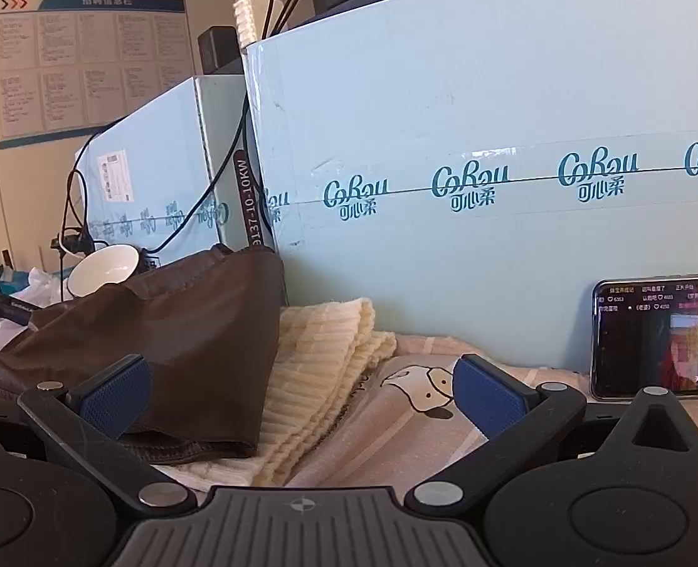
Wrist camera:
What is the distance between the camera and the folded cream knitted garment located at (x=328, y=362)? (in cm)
29.1 cm

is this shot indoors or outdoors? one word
Indoors

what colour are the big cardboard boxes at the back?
The boxes are light blue.

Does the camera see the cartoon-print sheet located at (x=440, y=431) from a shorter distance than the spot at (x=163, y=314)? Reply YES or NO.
YES

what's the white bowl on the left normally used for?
It's normally used for holding food.

